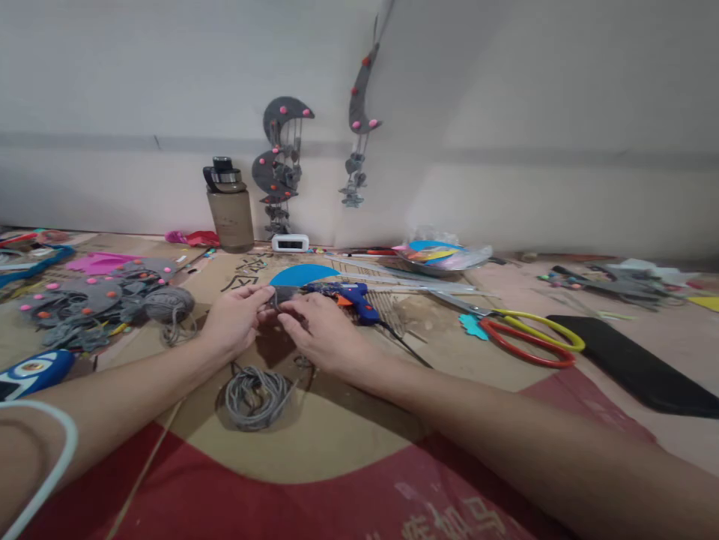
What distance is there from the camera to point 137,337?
0.25m

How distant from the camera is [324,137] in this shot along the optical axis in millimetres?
417

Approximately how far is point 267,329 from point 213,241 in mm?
362

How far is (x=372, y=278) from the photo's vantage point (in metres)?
0.49

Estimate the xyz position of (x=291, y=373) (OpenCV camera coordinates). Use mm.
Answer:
(-75, 152, 255)

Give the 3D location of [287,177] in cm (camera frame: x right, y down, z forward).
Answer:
(-12.8, -22.0, 40.5)

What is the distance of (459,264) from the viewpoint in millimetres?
488

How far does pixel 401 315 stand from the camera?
15.63 inches

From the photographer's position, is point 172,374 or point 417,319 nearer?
point 172,374

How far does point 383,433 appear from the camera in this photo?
0.754 ft

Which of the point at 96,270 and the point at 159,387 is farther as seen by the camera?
the point at 96,270

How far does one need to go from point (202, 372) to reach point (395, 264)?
0.44m

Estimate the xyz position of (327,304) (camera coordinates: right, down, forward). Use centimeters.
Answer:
(-3.9, 5.4, 28.0)

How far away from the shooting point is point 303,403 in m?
0.23

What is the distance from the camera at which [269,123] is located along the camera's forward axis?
0.36m

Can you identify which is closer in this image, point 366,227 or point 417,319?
point 417,319

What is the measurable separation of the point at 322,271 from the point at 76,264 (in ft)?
1.62

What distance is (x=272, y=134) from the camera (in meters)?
0.38

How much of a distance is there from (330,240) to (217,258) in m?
0.27

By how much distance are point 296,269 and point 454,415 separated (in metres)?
0.24

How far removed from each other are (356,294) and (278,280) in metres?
0.14
